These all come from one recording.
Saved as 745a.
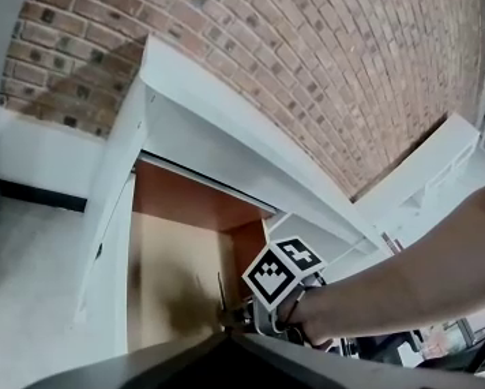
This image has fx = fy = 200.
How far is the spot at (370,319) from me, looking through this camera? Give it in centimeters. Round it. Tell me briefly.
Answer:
About 17 cm from the camera.
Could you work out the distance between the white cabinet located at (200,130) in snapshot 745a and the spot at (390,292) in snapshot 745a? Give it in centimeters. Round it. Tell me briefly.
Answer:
Around 26 cm, point to point.
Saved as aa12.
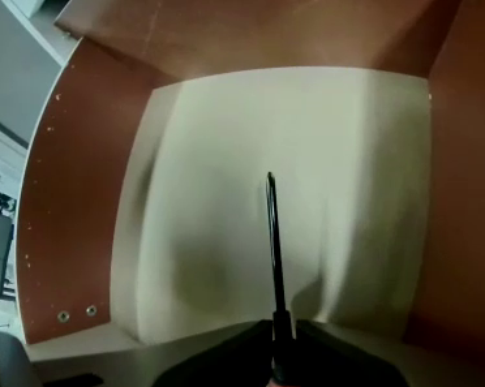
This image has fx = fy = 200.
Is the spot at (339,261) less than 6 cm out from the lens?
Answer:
Nope
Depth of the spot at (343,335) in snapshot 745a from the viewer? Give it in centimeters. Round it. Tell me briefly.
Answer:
Around 18 cm.
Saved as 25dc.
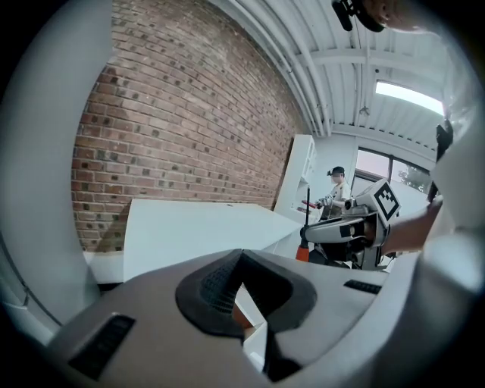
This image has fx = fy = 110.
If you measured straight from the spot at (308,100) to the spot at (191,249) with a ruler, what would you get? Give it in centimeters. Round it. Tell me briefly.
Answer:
Somewhere around 236 cm.
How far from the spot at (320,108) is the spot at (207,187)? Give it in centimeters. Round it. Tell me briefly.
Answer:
Roughly 224 cm in a straight line.
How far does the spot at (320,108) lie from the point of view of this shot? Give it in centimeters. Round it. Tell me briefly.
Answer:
146 cm.
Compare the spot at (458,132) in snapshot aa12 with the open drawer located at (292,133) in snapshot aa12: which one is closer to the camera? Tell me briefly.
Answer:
The closer one is the spot at (458,132) in snapshot aa12.
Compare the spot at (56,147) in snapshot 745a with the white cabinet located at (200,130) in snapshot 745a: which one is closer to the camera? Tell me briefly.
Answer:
The white cabinet located at (200,130) in snapshot 745a is nearer.
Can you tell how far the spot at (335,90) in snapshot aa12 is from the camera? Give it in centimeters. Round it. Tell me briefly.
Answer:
Around 13 cm.
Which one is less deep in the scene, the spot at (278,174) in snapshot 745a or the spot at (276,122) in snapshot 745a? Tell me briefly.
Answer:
Going with the spot at (278,174) in snapshot 745a.
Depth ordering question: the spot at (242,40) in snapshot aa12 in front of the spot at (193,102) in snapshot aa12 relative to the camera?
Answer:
Yep
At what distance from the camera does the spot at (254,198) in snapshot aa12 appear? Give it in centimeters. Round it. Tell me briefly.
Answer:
Its depth is about 14 cm.
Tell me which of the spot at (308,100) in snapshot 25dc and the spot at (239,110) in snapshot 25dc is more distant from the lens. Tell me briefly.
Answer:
The spot at (308,100) in snapshot 25dc is more distant.
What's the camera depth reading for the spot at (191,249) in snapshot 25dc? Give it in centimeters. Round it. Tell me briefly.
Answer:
40 cm or so.
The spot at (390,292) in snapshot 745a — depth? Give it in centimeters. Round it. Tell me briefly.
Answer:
About 16 cm from the camera.
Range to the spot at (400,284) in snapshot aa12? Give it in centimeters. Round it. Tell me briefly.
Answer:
9 cm, roughly.
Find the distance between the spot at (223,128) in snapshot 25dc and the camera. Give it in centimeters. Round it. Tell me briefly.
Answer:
Looks like 85 cm.
